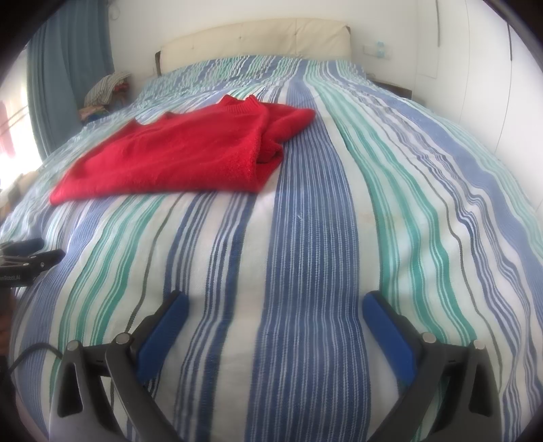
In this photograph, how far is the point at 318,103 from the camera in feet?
1.023

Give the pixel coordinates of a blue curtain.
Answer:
[68,61]

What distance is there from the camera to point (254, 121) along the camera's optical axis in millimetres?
225

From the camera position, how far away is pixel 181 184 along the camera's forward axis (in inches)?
5.94

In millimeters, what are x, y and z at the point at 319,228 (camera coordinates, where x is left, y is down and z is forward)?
(-26, -3, 115)

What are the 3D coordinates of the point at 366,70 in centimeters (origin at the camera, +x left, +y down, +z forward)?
(-80.3, -140.6, 125.7)

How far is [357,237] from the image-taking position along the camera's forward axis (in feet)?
0.357

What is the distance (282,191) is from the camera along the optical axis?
14.2 cm

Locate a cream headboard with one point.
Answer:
(254, 37)

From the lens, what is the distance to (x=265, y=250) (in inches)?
4.16

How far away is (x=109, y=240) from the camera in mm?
118

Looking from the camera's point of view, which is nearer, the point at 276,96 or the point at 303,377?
the point at 303,377

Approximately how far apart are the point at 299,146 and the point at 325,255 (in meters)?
0.136

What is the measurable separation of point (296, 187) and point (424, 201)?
9.9 cm

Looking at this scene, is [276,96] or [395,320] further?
[276,96]

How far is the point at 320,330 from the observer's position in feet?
0.258

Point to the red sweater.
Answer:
(179, 153)

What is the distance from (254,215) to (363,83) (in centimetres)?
89.7

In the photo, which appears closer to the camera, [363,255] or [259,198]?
[363,255]

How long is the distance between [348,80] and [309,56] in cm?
77.7
